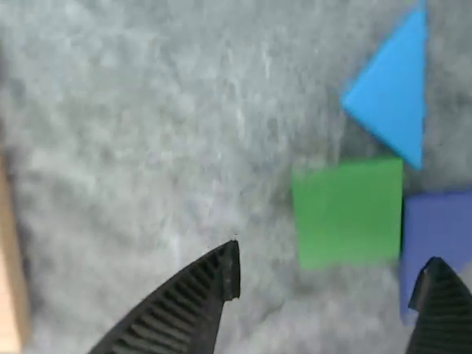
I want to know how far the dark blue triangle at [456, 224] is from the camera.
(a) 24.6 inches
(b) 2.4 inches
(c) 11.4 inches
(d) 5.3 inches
(d) 5.3 inches
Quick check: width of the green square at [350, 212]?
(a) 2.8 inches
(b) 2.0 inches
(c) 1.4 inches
(c) 1.4 inches
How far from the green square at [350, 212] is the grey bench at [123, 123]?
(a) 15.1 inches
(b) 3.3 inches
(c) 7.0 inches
(b) 3.3 inches
